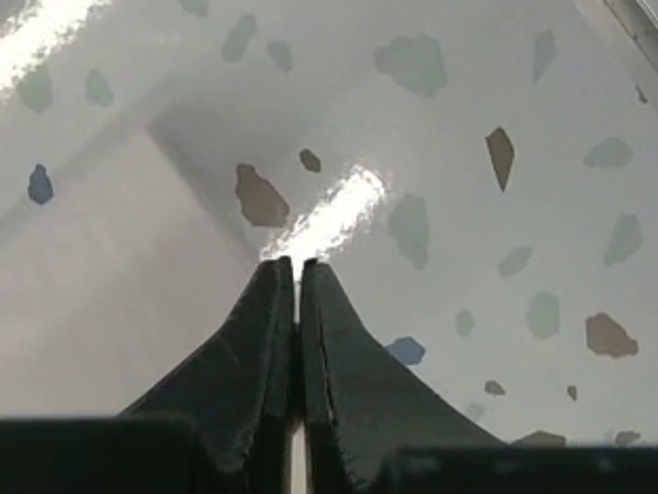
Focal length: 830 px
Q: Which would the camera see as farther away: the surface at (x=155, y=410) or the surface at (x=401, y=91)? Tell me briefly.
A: The surface at (x=401, y=91) is the more distant one.
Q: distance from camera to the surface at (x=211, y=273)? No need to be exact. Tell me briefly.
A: Estimated at 23 cm.
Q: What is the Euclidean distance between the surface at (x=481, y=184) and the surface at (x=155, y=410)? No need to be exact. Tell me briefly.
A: Estimated: 18 cm.
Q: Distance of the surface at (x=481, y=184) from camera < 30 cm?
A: yes
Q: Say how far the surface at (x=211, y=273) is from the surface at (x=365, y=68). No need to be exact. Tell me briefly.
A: Approximately 7 cm.
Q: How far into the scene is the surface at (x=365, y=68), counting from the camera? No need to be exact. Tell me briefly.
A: I'd estimate 23 cm.
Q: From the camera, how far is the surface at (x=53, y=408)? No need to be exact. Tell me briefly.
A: 23 cm from the camera.
